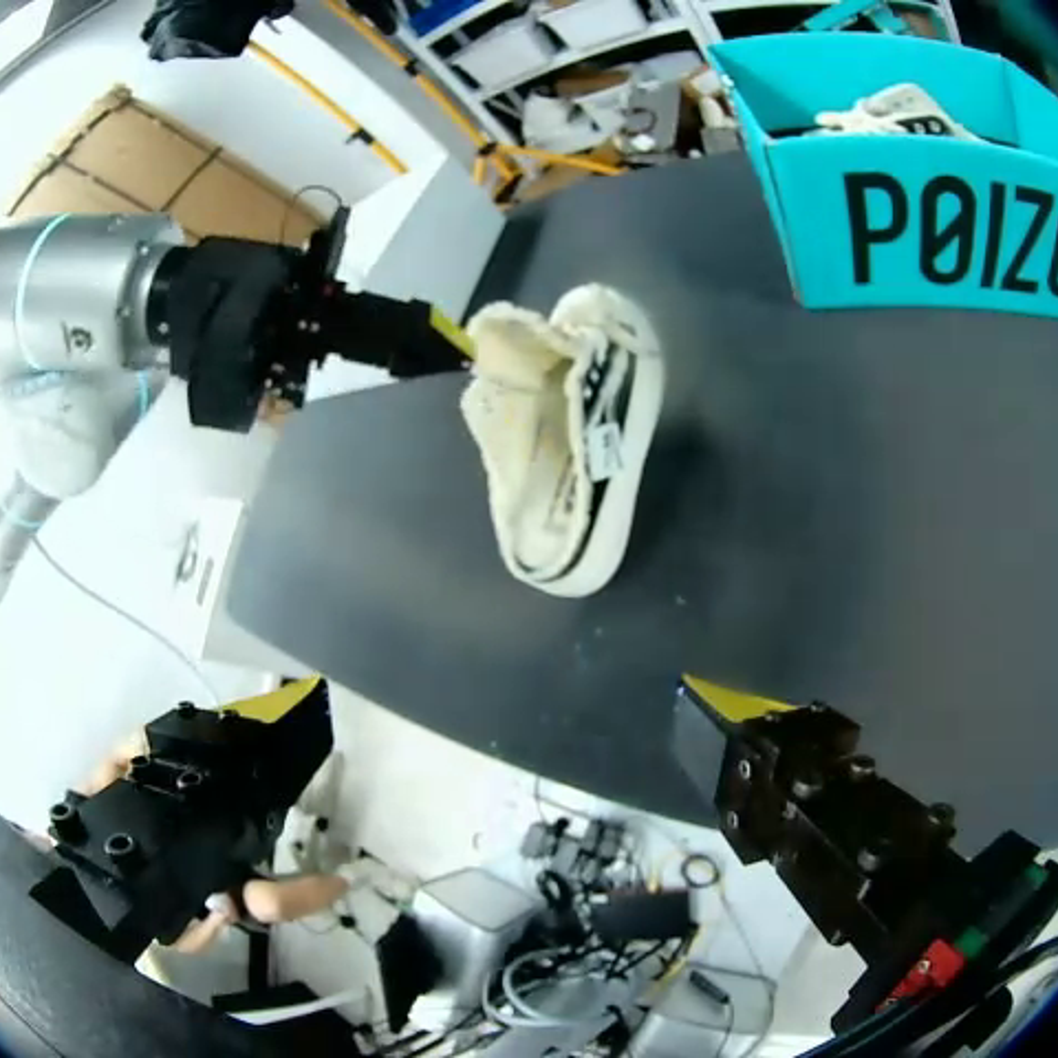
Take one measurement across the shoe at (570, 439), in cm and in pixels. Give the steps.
Real size ≈ 12.8 cm
Edges: (470, 431), (648, 446)
Size in the image = √((648 − 470)² + (446 − 431)²) = 179 px
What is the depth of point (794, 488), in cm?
26.2
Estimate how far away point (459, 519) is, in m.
0.42
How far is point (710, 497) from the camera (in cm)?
29.7
